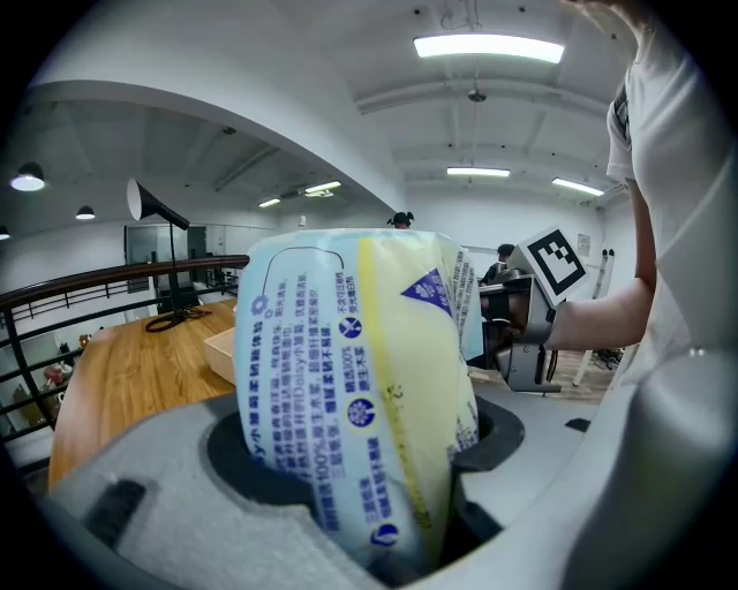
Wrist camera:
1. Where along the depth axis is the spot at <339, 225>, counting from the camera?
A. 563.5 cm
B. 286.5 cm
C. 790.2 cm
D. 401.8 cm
A
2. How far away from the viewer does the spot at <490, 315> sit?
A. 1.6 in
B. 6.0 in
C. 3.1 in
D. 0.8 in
B
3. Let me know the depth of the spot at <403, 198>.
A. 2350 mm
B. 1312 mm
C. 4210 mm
C
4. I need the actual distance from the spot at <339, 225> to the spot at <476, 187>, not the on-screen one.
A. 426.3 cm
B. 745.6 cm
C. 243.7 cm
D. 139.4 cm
A
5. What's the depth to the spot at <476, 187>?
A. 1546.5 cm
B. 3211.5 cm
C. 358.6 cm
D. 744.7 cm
C
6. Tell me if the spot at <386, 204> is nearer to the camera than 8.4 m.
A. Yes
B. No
A
